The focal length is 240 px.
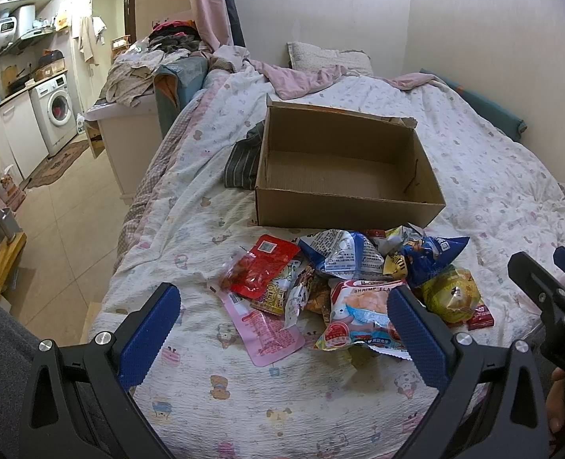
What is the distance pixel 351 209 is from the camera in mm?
320

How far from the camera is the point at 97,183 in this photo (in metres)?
1.23

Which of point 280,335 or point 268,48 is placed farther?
point 268,48

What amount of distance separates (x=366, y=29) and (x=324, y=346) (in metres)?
2.04

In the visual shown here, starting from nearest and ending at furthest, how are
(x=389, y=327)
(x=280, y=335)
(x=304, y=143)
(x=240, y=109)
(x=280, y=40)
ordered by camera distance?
(x=389, y=327), (x=280, y=335), (x=304, y=143), (x=240, y=109), (x=280, y=40)

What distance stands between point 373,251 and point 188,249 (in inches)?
9.70

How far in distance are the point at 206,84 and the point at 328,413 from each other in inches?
37.17

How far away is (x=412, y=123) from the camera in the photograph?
0.41 meters

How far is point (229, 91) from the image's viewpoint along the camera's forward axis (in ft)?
2.02

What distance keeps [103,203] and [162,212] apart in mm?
1072

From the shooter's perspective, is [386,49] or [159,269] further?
[386,49]

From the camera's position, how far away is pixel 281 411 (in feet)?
0.59

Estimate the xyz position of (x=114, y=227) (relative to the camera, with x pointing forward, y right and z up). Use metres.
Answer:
(0.983, -0.817, -0.001)

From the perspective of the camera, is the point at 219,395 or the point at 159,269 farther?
the point at 159,269

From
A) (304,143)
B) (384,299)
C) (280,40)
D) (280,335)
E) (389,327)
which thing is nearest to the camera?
(389,327)

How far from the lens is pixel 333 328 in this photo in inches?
7.49

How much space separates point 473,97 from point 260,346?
150.5 centimetres

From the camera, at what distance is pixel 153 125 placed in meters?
0.72

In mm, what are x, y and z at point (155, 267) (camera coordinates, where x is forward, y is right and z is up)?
(304, -176, -55)

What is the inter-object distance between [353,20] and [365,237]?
6.103 ft

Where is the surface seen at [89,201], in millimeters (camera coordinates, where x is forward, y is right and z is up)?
(1121, -1157, 153)

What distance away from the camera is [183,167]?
1.479ft

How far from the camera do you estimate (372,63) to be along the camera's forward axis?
149.9 centimetres
